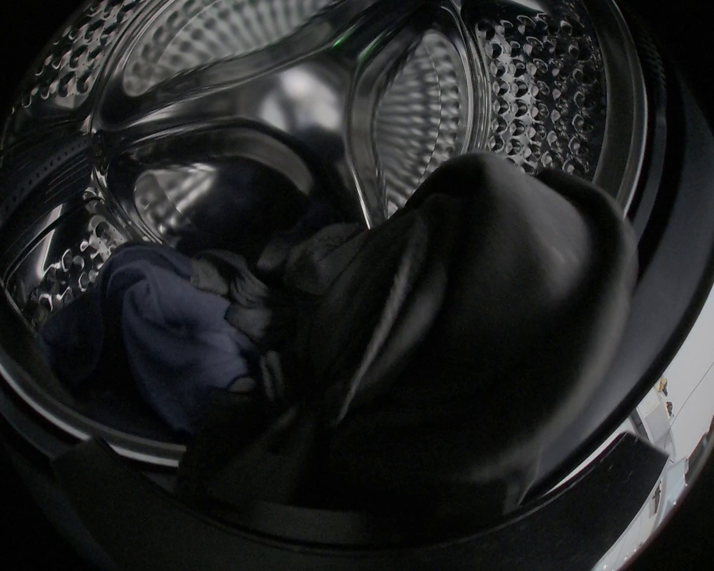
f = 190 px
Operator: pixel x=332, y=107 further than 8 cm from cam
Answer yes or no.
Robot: Yes.
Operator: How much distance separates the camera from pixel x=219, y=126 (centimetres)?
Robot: 12.0 cm.
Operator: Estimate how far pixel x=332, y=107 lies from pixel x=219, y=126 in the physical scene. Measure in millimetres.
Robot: 105 mm.
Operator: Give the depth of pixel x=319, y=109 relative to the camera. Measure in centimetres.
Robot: 13.6 cm.
